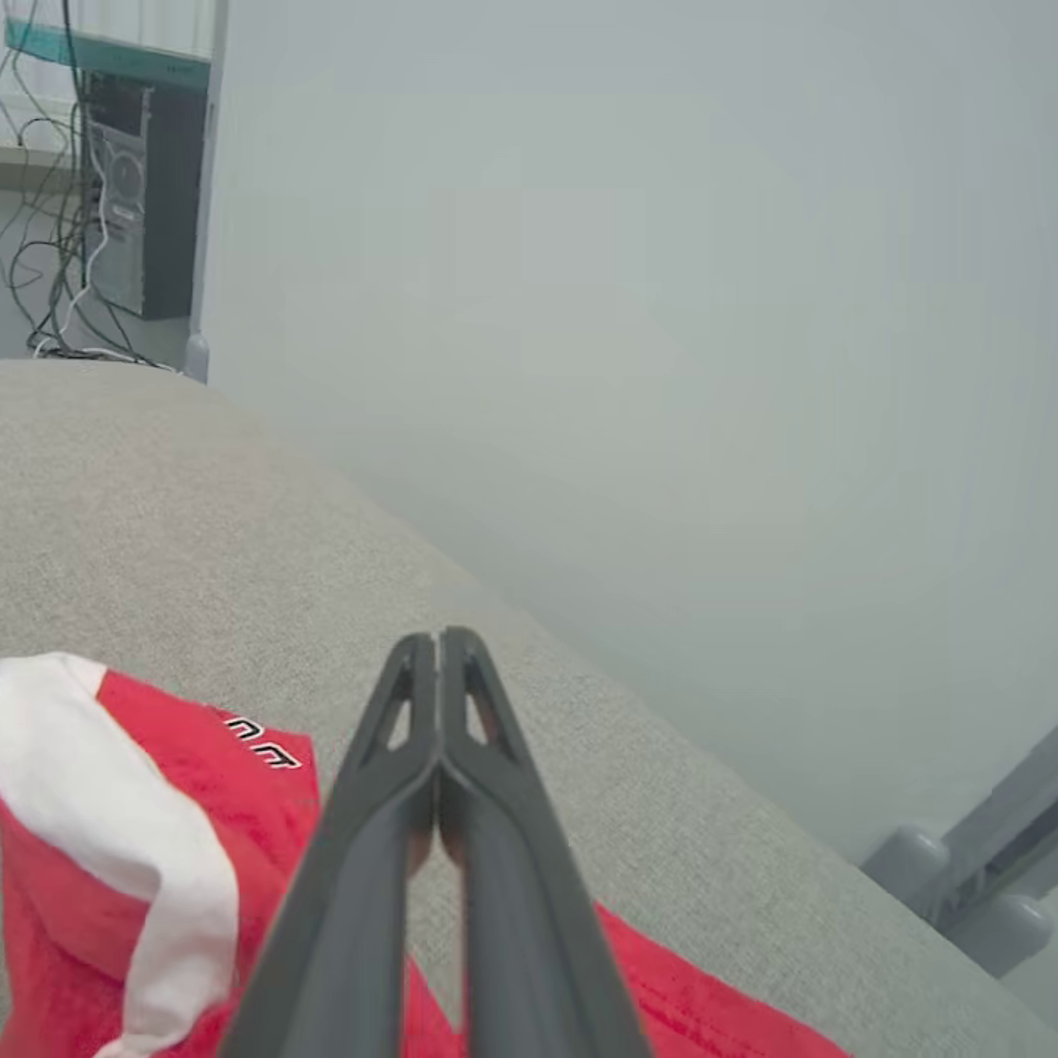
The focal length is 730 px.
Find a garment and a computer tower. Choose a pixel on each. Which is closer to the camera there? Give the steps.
Garment: at (156, 805), depth ≈ 14.5 cm
Computer tower: at (143, 115), depth ≈ 141.9 cm
Compare the depths: 14.5 < 141.9
Closer: garment
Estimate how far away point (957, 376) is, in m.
0.44
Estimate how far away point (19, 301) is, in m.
1.58
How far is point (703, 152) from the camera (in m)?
0.50
